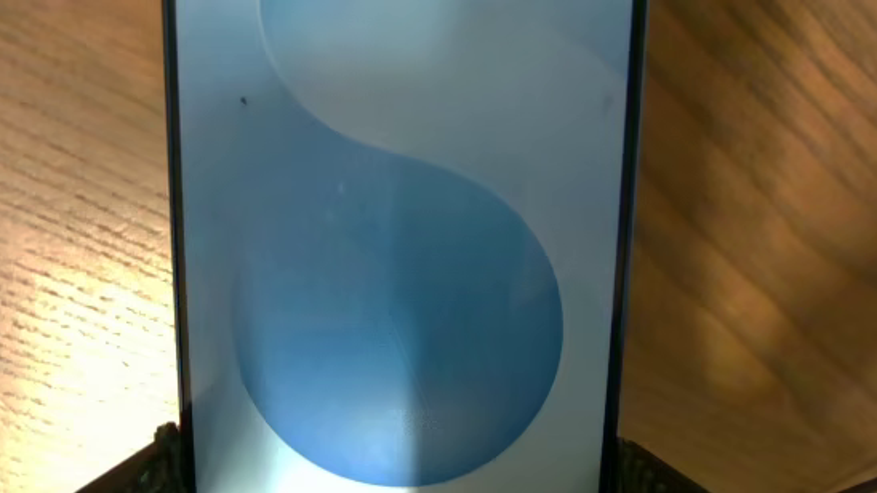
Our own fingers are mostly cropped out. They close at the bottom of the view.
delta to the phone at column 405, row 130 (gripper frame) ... right by 0 centimeters; up by 6 centimeters; forward by 1 centimeter
